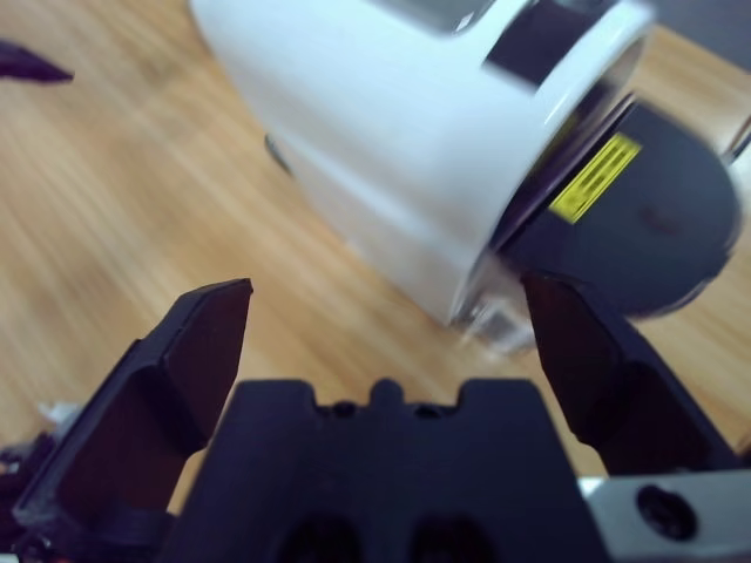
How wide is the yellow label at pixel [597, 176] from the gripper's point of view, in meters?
Approximately 0.013 meters.
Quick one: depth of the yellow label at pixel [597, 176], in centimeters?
About 14.5 centimeters from the camera.
